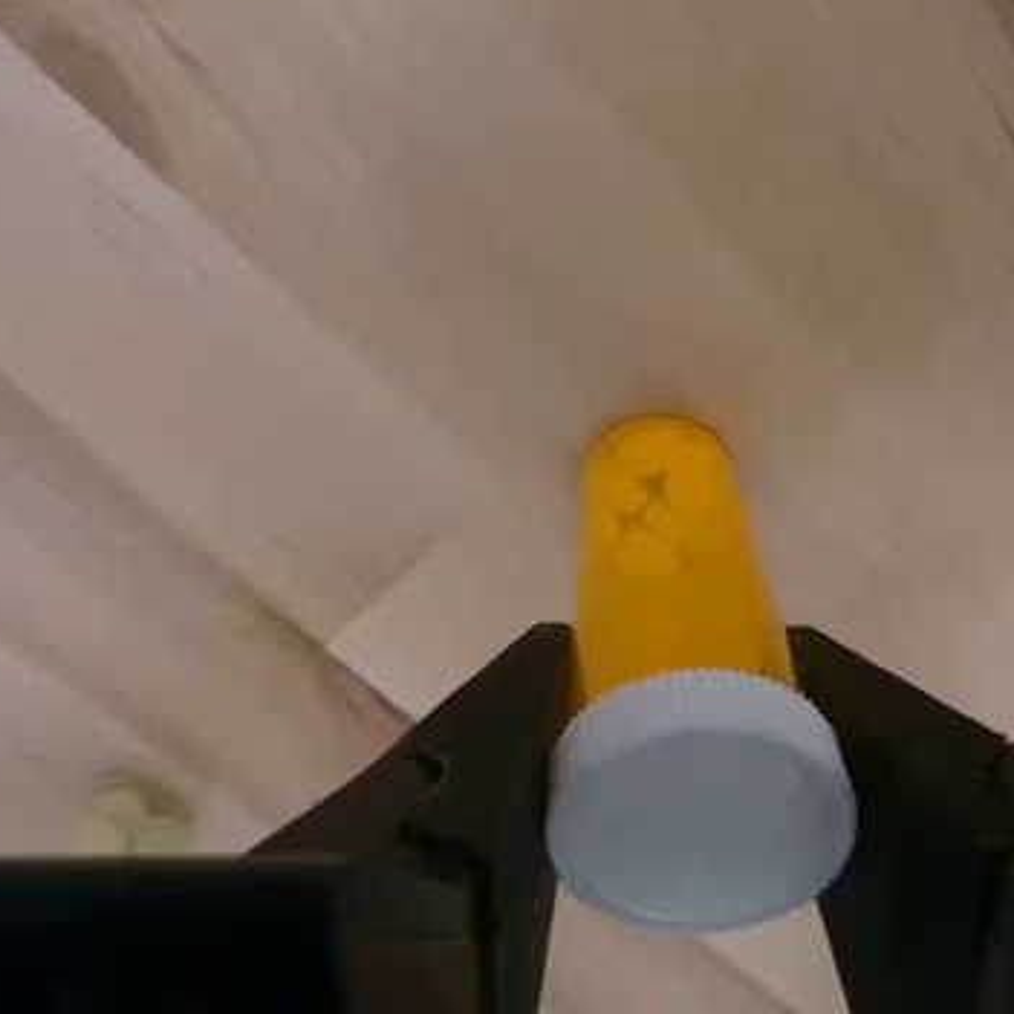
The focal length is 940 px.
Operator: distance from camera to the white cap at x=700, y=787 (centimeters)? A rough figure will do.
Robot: 7 centimeters or so.
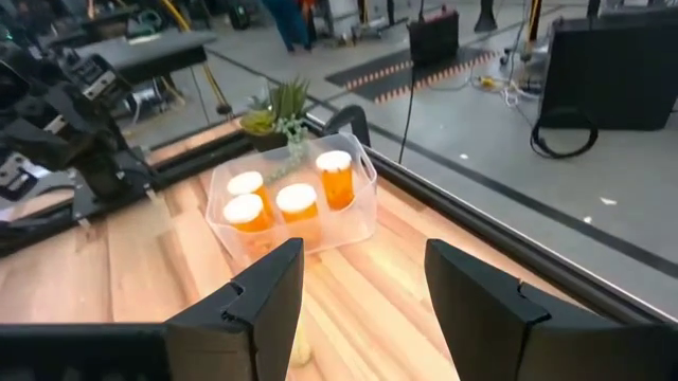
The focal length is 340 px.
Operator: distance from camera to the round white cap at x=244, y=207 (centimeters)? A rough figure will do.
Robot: 40 centimeters or so.
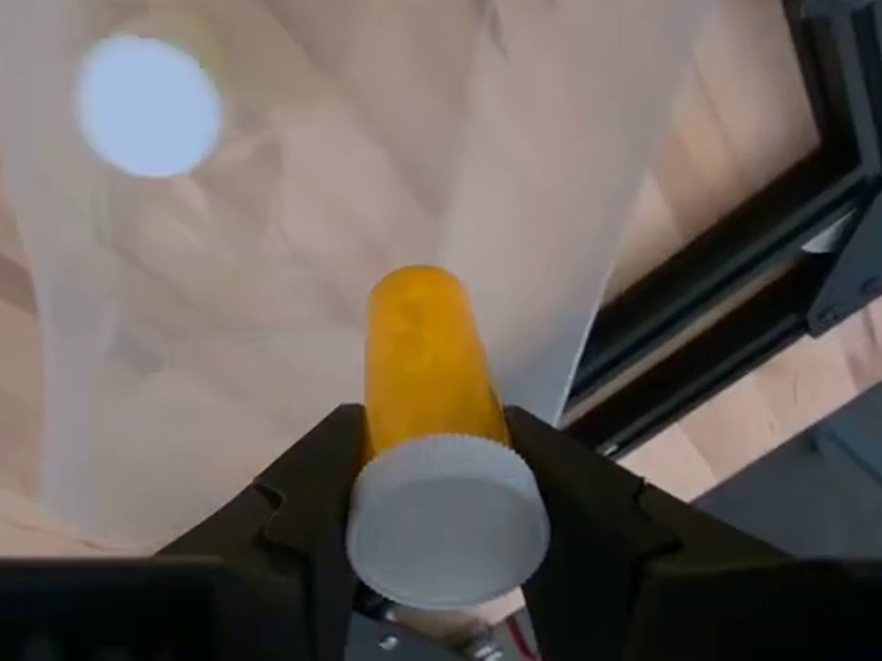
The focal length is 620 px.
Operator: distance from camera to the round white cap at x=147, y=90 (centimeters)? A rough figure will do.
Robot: 12 centimeters or so.
